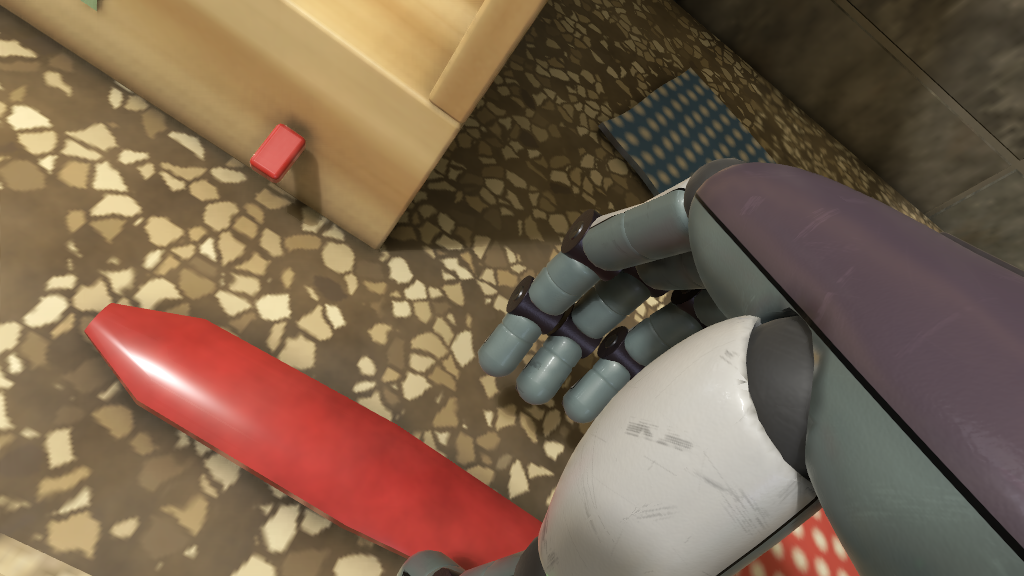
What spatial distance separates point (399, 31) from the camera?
0.720 ft

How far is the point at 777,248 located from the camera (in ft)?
0.296

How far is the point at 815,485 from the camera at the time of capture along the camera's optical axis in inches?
2.83

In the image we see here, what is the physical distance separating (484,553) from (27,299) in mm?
171

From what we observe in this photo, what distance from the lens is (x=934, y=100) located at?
0.581 metres

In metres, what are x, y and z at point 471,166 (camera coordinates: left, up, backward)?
(0.022, 0.066, -0.332)

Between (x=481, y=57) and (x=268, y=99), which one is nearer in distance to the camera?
(x=481, y=57)

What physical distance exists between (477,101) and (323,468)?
13.0 cm

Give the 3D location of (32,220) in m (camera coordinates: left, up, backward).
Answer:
(0.162, 0.023, -0.208)

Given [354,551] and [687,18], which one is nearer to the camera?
[354,551]

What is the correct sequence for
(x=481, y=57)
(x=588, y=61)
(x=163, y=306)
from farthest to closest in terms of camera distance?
(x=588, y=61) > (x=163, y=306) > (x=481, y=57)

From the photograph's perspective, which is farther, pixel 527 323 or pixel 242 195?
pixel 242 195

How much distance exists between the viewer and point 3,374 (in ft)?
0.603

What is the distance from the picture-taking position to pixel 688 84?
1.660 feet

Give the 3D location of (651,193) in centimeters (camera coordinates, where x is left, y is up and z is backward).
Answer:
(-9.3, 6.3, -41.0)

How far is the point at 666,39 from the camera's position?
538 millimetres

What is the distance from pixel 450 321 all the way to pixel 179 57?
0.147 metres

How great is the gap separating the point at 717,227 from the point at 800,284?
1.00 inches

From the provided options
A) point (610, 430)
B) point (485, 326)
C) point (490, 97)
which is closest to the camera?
point (610, 430)

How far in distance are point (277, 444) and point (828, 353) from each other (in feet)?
0.566

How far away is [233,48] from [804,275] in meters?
0.210

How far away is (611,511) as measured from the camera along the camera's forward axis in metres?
0.088

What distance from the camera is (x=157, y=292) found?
218 millimetres
